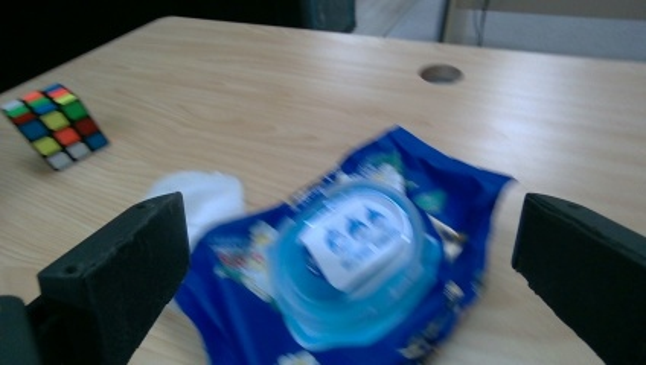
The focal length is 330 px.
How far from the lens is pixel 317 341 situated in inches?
6.46

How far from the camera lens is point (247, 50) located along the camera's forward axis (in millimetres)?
490

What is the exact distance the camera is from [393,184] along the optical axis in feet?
0.743

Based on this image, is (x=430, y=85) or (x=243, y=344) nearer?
(x=243, y=344)

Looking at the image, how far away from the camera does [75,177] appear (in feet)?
1.048

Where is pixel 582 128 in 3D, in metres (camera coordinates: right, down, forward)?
(0.236, -0.049, 0.297)

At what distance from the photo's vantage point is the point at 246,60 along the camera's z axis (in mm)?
468

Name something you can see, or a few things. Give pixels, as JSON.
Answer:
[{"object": "blue wipes pack", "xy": [358, 257]}]

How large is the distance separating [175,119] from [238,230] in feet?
0.743

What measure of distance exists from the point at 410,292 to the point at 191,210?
0.541 ft

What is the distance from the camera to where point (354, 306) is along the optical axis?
16.9 centimetres

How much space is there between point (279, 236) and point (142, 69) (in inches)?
16.37

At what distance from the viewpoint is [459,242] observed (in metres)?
0.196

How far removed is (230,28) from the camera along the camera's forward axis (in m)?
0.566

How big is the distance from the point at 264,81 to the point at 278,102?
0.059m

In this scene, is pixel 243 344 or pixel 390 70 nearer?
pixel 243 344

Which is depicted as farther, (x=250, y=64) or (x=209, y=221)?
(x=250, y=64)

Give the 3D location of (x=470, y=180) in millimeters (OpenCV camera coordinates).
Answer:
(96, -1, 214)
